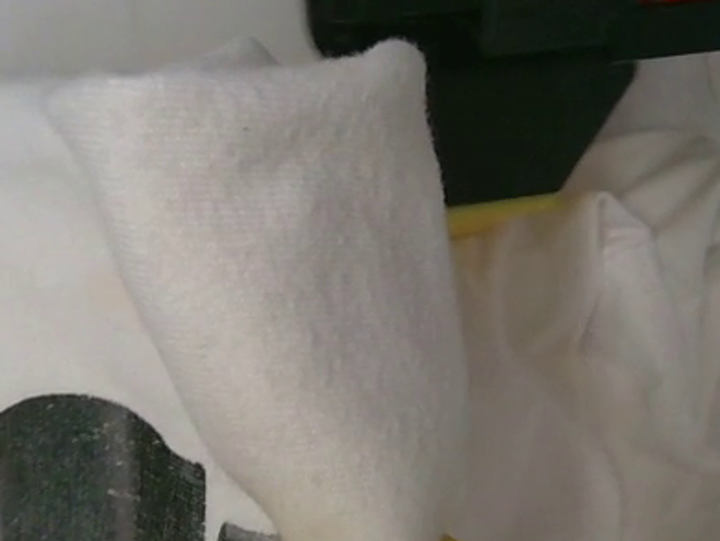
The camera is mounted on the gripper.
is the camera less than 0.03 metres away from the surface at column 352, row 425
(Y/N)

N

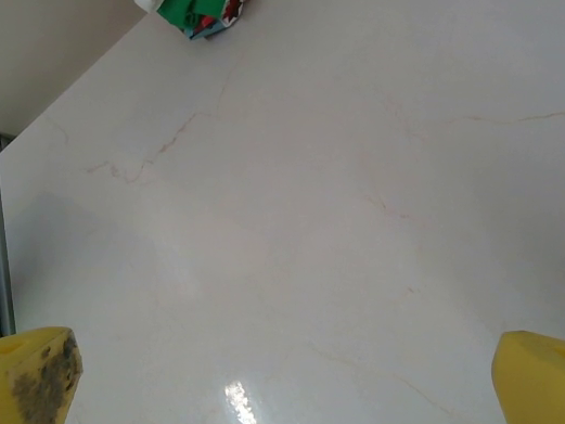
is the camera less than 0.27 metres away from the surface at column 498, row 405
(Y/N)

Y

